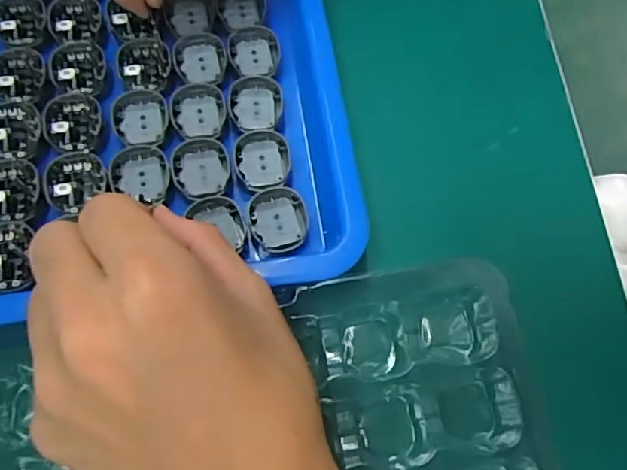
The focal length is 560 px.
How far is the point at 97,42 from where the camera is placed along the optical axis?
0.890ft

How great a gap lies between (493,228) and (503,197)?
0.019m

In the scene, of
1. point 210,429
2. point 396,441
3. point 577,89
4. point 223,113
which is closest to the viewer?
point 210,429

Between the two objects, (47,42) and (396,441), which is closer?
(396,441)

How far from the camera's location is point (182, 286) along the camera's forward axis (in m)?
0.150

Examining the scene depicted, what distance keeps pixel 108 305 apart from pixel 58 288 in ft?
0.062

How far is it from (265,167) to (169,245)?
4.02 inches

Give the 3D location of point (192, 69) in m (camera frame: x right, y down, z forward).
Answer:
(-0.059, -0.080, 0.270)

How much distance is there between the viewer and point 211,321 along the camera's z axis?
15.3 cm

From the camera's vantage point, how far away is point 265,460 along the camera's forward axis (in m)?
0.155

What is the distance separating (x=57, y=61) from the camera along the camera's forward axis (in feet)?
0.868

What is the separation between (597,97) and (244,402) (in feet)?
4.249

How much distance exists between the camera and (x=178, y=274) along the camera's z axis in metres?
0.151

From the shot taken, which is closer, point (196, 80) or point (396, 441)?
point (396, 441)

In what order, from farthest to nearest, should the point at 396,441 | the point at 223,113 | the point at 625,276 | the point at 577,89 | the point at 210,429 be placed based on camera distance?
the point at 577,89 > the point at 625,276 > the point at 223,113 > the point at 396,441 > the point at 210,429

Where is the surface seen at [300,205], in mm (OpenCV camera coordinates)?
(-6, -13, 247)

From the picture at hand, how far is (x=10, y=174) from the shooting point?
0.244 metres

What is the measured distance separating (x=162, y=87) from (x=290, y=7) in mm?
78

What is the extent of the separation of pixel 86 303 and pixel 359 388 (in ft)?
0.400

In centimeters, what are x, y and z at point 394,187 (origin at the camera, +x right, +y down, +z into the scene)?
(3.9, -2.3, 26.7)

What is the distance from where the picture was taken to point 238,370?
0.154 m

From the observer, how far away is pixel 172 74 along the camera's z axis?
0.267 meters

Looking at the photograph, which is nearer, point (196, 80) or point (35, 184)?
point (35, 184)
